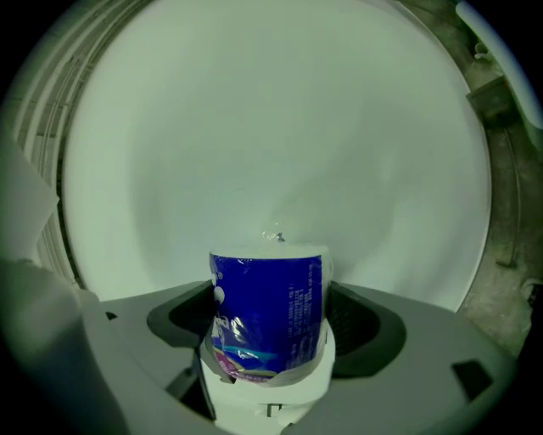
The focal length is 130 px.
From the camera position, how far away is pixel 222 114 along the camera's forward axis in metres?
0.134

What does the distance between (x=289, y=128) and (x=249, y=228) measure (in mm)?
132

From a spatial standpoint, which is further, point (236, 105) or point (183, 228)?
point (183, 228)

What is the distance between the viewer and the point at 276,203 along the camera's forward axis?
0.498 ft

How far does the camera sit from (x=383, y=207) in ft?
0.470

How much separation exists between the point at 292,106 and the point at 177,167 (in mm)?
172

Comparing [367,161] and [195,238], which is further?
[195,238]

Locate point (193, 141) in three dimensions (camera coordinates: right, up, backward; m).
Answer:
(-0.104, 0.104, -0.142)

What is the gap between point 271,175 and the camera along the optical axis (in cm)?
14.6

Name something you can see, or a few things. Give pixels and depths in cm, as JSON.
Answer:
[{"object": "blue plastic-wrapped toilet paper roll", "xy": [267, 298], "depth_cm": 5.3}]

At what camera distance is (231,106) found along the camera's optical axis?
5.16 inches

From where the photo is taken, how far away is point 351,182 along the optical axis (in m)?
0.141

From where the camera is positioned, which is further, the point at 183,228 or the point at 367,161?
the point at 183,228

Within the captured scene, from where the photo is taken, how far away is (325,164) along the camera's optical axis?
0.458 ft

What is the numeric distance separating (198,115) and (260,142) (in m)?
0.102

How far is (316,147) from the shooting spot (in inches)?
5.37

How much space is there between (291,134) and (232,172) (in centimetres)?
8.5

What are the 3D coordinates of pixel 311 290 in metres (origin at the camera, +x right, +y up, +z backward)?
(0.021, -0.037, -0.059)
